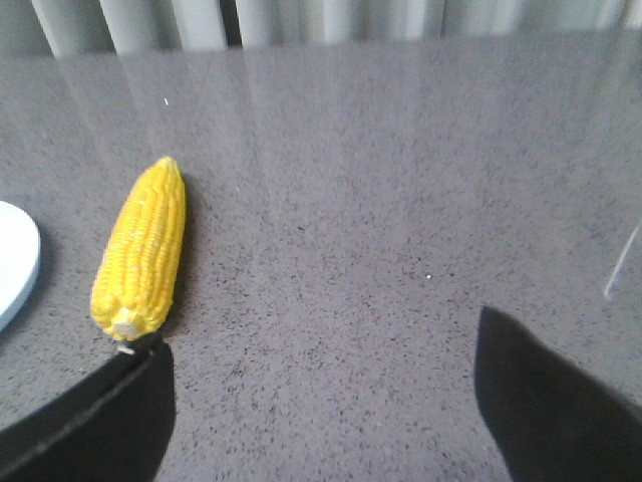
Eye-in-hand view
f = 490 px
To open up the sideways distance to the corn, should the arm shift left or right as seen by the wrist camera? right
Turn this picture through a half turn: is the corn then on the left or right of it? right
